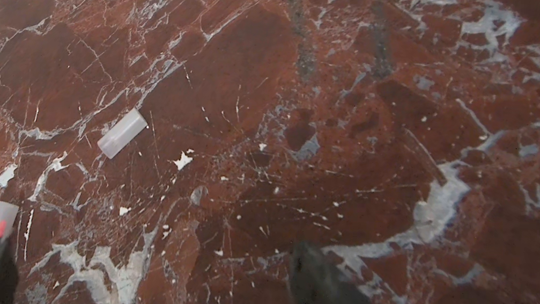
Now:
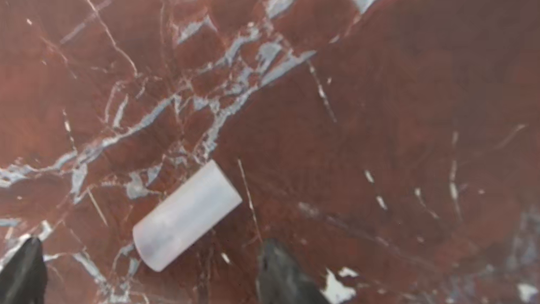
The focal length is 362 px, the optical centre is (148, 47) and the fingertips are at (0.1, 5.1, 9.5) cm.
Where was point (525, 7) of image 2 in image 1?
[273, 29]
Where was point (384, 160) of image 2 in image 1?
[210, 101]
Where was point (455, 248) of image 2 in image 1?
[235, 133]
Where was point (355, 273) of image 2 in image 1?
[193, 150]
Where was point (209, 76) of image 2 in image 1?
[141, 77]
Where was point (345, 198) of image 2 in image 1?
[192, 120]
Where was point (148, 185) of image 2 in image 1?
[111, 128]
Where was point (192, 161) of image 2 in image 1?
[130, 114]
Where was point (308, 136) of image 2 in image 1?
[180, 96]
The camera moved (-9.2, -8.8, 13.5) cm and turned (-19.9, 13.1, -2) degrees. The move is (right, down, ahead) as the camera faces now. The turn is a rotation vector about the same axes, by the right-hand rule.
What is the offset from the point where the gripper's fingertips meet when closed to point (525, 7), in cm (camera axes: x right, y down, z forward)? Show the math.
In image 1: (273, 29)
Lens distortion: small
Corrected for the turn = (273, 29) rotated by (19.9, -13.1, 2) degrees = (194, -97)
Disparity in x = 194 − 525 = -331 px
Pixels from centre = 194 − 148 = 46 px
Depth = (focal length × move right − pixels from centre × move ahead) ÷ disparity = (362 × (-9.2) − 46 × 13.5) ÷ (-331) = (-3330.4 − 621) ÷ (-331) = -3951.4 ÷ (-331) = 11.9 cm
Right of the camera ≈ 12.5 cm
Down from the camera ≈ -1.2 cm
Offset = (right, down, depth) − fingertips = (12.5, -1.2, 11.9) − (0.1, 5.1, 9.5) = (12.4, -6.3, 2.4) cm
Between the fingers? no
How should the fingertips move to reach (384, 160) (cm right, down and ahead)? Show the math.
In image 1: (210, 101)
Lens distortion: small
Corrected for the turn = (210, 101) rotated by (19.9, -13.1, 2) degrees = (126, -26)
Disparity in x = 126 − 384 = -258 px
Pixels from centre = 126 − 148 = -22 px
Depth = (focal length × move right − pixels from centre × move ahead) ÷ disparity = (362 × (-9.2) − (-22) × 13.5) ÷ (-258) = (-3330.4 − (-297)) ÷ (-258) = -3033.4 ÷ (-258) = 11.8 cm
Right of the camera ≈ 7.8 cm
Down from the camera ≈ 3.4 cm
Offset = (right, down, depth) − fingertips = (7.8, 3.4, 11.8) − (0.1, 5.1, 9.5) = (7.7, -1.7, 2.3) cm
Between the fingers? no
